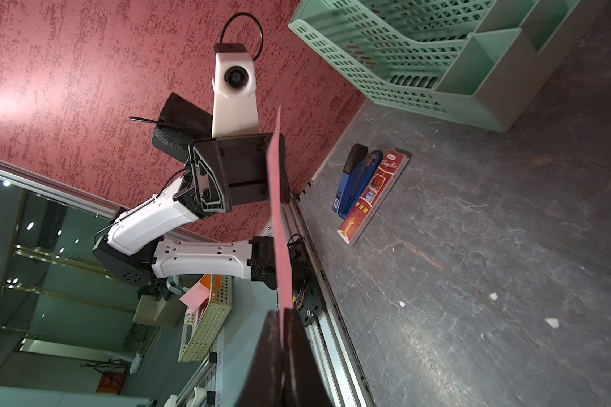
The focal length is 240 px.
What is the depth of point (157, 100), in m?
0.646
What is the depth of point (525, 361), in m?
0.241
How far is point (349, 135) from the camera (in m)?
0.660
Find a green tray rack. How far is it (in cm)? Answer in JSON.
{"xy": [450, 46], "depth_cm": 37.6}
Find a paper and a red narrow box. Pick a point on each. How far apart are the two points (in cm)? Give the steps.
Paper: at (197, 294), depth ≈ 83.9 cm
Red narrow box: at (395, 160), depth ≈ 46.7 cm
Difference in the image plane ≈ 64.4 cm
Depth difference = 83.9 - 46.7 = 37.2 cm
Straight-line distance = √(difference in the image plane² + depth difference²) = √(64.4² + 37.2²) = 74.4 cm
